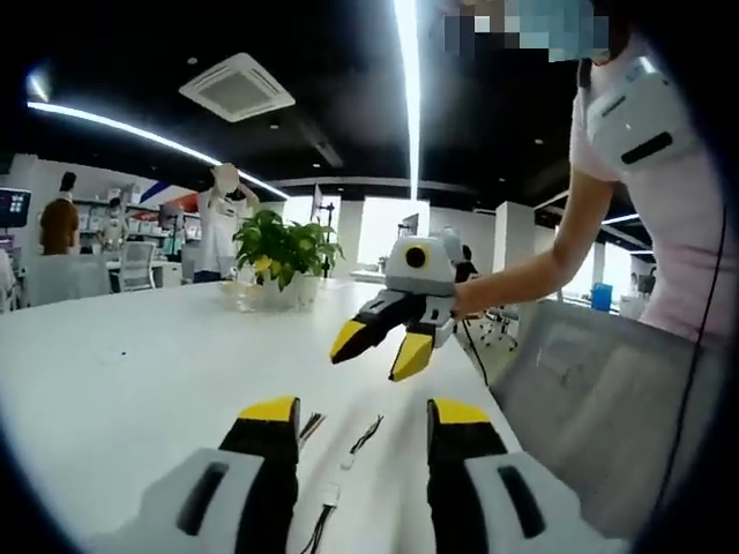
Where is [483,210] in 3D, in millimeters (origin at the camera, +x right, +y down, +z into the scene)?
(2843, -1862, 5285)

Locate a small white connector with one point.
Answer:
(330, 495)

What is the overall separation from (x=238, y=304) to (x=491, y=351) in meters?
3.082

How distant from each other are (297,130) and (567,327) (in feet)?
13.807

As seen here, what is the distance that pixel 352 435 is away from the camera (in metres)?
0.222

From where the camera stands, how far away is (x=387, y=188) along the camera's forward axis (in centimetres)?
559.1

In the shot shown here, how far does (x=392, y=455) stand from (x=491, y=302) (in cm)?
25.2

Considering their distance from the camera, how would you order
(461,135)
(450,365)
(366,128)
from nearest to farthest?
(450,365), (461,135), (366,128)

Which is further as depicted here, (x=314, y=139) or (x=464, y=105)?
(x=314, y=139)

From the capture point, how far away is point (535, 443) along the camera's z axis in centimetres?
18.2

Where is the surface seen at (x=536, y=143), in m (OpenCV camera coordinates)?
(2.422, -2.048, 2.392)

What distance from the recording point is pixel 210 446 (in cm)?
15.6

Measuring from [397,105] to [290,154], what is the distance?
249.0 cm

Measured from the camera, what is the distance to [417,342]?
203 millimetres

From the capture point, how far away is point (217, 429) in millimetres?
182

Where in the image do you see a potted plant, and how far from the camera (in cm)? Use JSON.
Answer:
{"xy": [281, 248], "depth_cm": 71.8}

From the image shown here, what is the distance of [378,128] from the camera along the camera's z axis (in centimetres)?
312.5

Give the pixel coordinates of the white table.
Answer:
(139, 358)

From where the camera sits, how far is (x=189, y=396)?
0.722 feet

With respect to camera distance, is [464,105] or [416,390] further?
[464,105]
